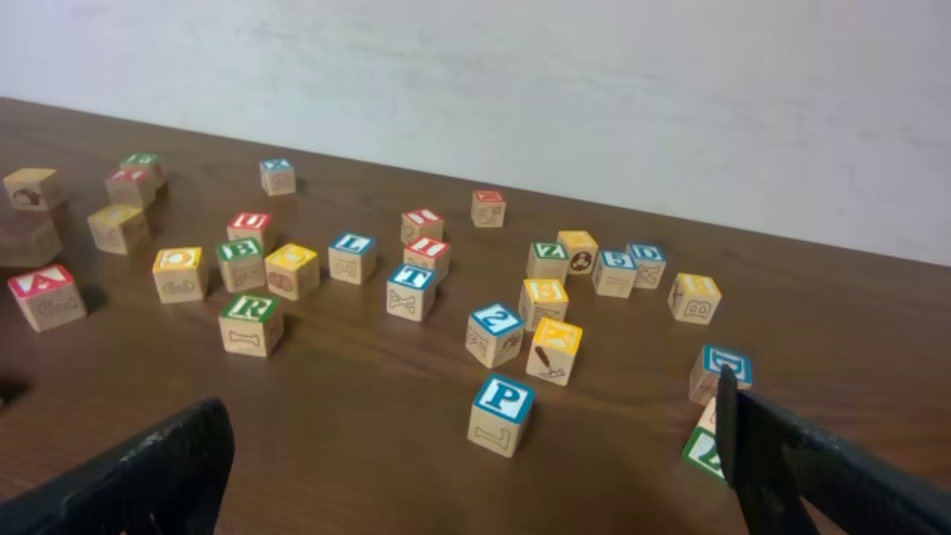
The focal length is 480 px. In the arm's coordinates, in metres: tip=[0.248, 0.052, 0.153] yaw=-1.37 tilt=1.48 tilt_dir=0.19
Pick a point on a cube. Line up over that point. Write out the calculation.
Cube: pixel (507, 396)
Spot straight below the gripper: below the image
Error right in the image ≈ 0.031 m
Error up in the image ≈ 0.141 m
Image right, in the arm's axes = (cos(yaw), sin(yaw)) = (cos(-1.37), sin(-1.37)) = (0.199, -0.980)
Image up, in the arm's axes = (-sin(yaw), cos(yaw)) = (0.980, 0.199)
Move = error right · image right + error up · image up = 0.031 · (0.199, -0.980) + 0.141 · (0.980, 0.199) = (0.144, -0.002) m
Target = tip + move = (0.248, 0.052) + (0.144, -0.002) = (0.392, 0.050) m
Length of the move = √(0.144² + (-0.002)²) = 0.144 m
Lined up before moving (within 0.02 m)? 0.144 ≥ 0.02, so no
